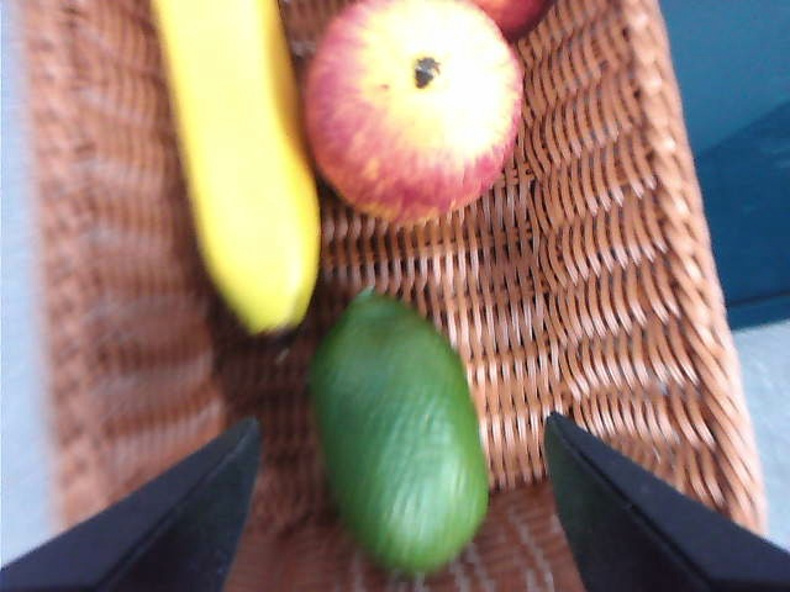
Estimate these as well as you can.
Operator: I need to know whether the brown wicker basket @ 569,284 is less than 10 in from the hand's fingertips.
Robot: yes
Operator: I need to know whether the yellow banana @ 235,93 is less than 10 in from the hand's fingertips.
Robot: yes
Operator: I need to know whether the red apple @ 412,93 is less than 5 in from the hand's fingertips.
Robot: yes
